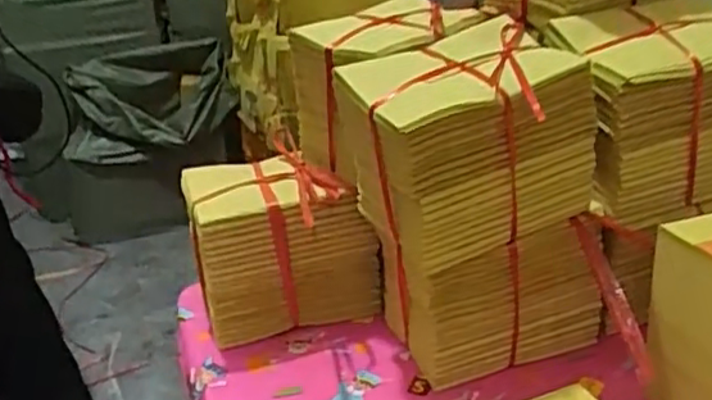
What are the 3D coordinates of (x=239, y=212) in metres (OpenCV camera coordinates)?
(-0.102, 0.011, 0.685)

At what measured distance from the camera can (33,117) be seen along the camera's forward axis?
145.5cm

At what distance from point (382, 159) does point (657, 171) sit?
0.745 ft

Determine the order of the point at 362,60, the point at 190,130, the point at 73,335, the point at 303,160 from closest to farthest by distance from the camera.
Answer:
1. the point at 362,60
2. the point at 303,160
3. the point at 73,335
4. the point at 190,130

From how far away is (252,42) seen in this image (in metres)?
2.214

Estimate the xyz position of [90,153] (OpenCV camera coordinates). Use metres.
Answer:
(-0.811, -0.143, 2.419)

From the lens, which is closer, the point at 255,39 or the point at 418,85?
the point at 418,85

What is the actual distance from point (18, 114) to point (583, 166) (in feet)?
3.831

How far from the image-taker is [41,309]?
160.6cm

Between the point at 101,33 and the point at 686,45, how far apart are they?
2272 mm

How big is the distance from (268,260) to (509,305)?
0.713 ft

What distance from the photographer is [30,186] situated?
8.163 feet

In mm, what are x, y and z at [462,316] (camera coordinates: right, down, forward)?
(85, 92, 620)

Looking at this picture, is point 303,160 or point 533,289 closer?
point 533,289

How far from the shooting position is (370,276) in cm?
73.2

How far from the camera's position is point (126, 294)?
7.494 feet

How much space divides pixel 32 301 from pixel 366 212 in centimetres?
114.0

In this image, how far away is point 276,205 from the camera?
69.6 centimetres

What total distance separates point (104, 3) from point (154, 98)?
13.18 inches

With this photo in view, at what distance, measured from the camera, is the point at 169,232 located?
8.003 ft

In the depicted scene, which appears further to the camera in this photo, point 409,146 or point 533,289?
point 533,289

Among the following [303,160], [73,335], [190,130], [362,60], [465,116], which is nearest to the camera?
[465,116]

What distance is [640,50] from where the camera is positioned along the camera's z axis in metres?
0.600
